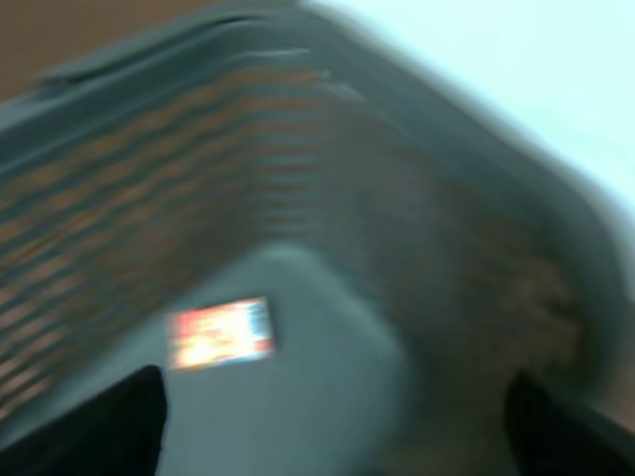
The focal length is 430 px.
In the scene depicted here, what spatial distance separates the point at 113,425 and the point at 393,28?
19.93 inches

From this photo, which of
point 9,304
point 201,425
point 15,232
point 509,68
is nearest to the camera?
point 15,232

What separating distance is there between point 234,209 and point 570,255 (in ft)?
0.855

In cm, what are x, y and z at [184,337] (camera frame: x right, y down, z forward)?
(-12.3, 9.3, 40.3)

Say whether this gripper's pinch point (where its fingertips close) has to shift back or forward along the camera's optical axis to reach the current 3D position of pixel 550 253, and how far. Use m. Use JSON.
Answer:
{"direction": "forward", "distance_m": 0.121}

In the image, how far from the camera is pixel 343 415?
1.231 feet

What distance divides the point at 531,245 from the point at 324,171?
6.54 inches

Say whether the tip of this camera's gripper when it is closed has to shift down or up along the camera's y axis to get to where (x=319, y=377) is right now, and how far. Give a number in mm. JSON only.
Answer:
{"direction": "down", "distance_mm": 93}

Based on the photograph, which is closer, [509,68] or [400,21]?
[509,68]

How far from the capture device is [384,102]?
10.47 inches

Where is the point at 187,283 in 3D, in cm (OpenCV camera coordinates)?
(-12.0, 4.2, 40.2)

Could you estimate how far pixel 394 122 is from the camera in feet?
0.880

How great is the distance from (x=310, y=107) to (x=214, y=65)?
0.070 meters

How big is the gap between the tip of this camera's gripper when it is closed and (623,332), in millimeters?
152

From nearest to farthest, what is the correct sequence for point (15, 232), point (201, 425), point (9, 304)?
point (15, 232) → point (9, 304) → point (201, 425)

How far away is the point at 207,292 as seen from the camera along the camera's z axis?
0.424 metres

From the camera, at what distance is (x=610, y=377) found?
0.169 m

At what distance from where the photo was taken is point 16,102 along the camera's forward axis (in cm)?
21.1

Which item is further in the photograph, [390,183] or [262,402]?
[262,402]

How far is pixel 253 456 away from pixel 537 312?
0.257 metres

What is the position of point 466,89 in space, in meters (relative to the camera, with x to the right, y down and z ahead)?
(0.163, -0.163, 0.464)

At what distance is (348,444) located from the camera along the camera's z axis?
1.192ft

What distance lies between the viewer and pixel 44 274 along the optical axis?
28.4 cm

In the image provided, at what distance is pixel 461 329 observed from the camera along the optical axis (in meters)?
0.319

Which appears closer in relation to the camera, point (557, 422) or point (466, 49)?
point (557, 422)

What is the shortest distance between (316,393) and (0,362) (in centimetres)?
24.2

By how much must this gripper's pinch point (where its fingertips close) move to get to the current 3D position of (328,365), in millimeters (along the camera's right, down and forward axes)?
(8, 84, 302)
